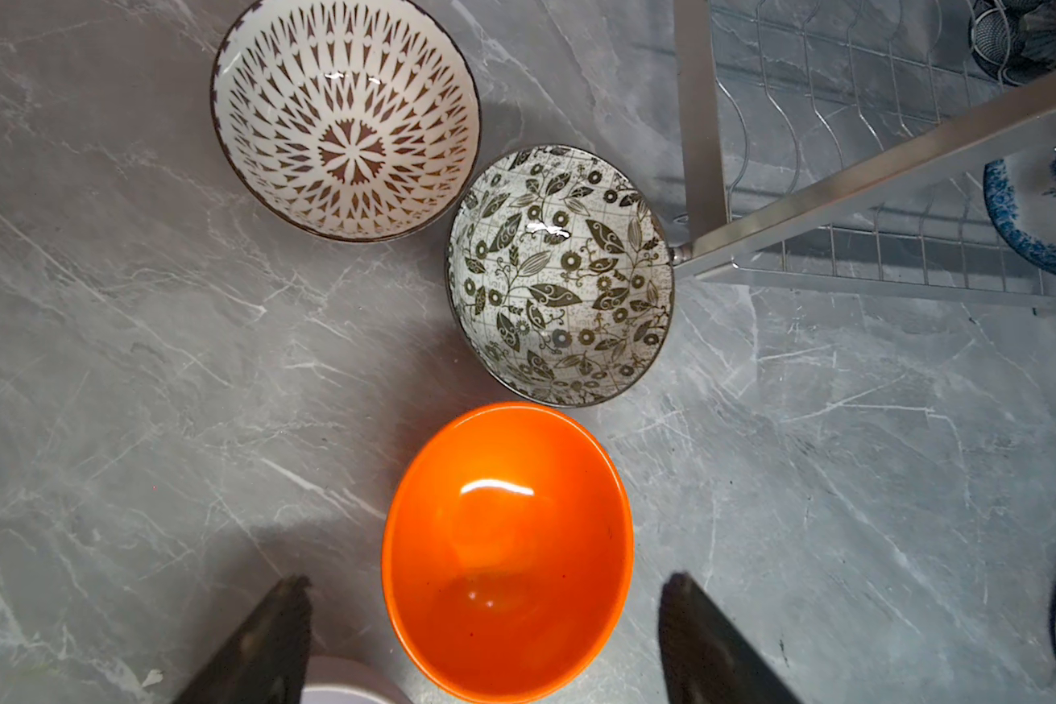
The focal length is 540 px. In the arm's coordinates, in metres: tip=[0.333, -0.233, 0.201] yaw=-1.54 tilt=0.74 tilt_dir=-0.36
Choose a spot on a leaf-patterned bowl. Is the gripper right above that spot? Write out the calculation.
Leaf-patterned bowl: at (560, 275)
Where the gripper would land: (367, 486)
Gap right in the picture ≈ 0.099 m
Gap up in the picture ≈ 0.103 m
Picture right, in the arm's axes = (cos(yaw), sin(yaw)) = (cos(-1.54), sin(-1.54)) = (0.031, -1.000)
Picture up, in the arm's axes = (-sin(yaw), cos(yaw)) = (1.000, 0.031)
Move = gap right × picture right + gap up × picture up = 0.099 × (0.031, -1.000) + 0.103 × (1.000, 0.031) = (0.106, -0.096) m
New position = tip + move = (0.333, -0.233) + (0.106, -0.096) = (0.439, -0.329) m
Distance to move = √(0.106² + (-0.096)²) = 0.143 m
Lined up (within 0.02 m)? 0.143 ≥ 0.02, so no
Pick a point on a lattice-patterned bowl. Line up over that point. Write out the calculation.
Lattice-patterned bowl: at (345, 109)
Where the gripper would land: (367, 486)
Gap right in the picture ≈ -0.021 m
Gap up in the picture ≈ 0.176 m
Picture right, in the arm's axes = (cos(yaw), sin(yaw)) = (cos(-1.54), sin(-1.54)) = (0.031, -1.000)
Picture up, in the arm's axes = (-sin(yaw), cos(yaw)) = (1.000, 0.031)
Move = gap right × picture right + gap up × picture up = -0.021 × (0.031, -1.000) + 0.176 × (1.000, 0.031) = (0.175, 0.026) m
New position = tip + move = (0.333, -0.233) + (0.175, 0.026) = (0.508, -0.207) m
Distance to move = √(0.175² + 0.026²) = 0.177 m
Lined up to begin with (within 0.02 m)? 0.177 ≥ 0.02, so no
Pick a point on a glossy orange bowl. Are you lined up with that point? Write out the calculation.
Glossy orange bowl: at (507, 552)
Where the gripper would land: (367, 486)
Gap right in the picture ≈ 0.066 m
Gap up in the picture ≈ -0.030 m
Picture right, in the arm's axes = (cos(yaw), sin(yaw)) = (cos(-1.54), sin(-1.54)) = (0.031, -1.000)
Picture up, in the arm's axes = (-sin(yaw), cos(yaw)) = (1.000, 0.031)
Move = gap right × picture right + gap up × picture up = 0.066 × (0.031, -1.000) + (-0.030) × (1.000, 0.031) = (-0.028, -0.067) m
New position = tip + move = (0.333, -0.233) + (-0.028, -0.067) = (0.305, -0.300) m
Distance to move = √((-0.028)² + (-0.067)²) = 0.073 m
Lined up (within 0.02 m)? 0.073 ≥ 0.02, so no
